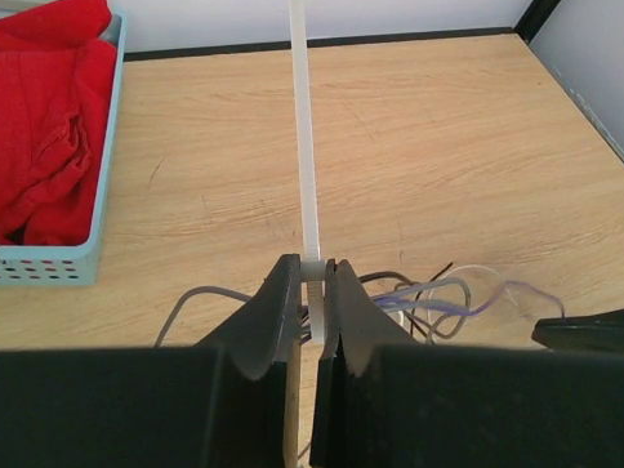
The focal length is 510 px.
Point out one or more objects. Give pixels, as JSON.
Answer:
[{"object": "zip tie", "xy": [302, 124]}]

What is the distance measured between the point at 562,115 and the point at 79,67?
0.652 meters

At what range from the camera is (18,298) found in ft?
1.395

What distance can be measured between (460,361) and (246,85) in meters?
0.621

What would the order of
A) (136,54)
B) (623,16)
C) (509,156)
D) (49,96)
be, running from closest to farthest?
(49,96), (136,54), (509,156), (623,16)

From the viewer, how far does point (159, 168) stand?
0.525 m

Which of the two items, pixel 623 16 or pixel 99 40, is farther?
pixel 623 16

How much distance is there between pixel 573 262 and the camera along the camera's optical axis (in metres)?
0.594

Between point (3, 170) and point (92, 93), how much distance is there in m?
0.102

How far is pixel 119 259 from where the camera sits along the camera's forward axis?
464 mm

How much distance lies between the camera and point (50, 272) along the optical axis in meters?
0.409

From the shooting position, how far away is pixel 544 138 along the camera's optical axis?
69.9 cm

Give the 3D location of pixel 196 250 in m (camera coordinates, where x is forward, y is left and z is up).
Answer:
(0.487, 0.111, -0.016)

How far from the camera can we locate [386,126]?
2.092 ft

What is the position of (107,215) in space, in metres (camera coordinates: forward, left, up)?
(0.483, 0.196, 0.018)

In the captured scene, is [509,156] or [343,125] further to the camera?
[509,156]

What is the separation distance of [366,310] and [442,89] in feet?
2.179

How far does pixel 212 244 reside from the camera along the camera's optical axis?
49.4cm
